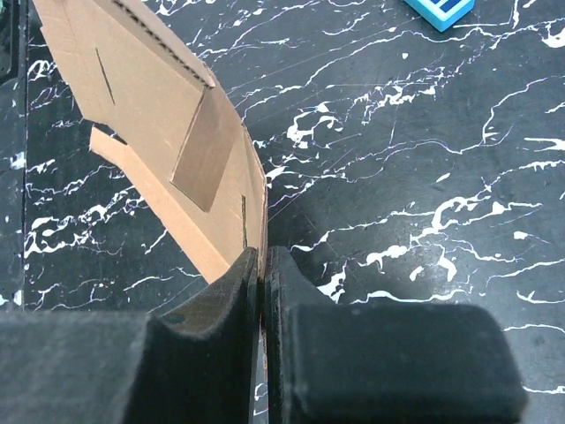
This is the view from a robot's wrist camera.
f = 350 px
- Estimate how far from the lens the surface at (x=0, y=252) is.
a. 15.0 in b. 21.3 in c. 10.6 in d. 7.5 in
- a
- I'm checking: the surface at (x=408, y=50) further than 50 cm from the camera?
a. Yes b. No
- b
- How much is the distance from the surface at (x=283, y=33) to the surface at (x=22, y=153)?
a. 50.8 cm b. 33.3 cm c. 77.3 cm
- b
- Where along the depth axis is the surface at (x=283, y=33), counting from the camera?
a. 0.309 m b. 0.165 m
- a
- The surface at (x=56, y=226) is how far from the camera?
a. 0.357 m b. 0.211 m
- a
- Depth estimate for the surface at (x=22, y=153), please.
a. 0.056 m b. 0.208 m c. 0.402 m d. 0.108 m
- c
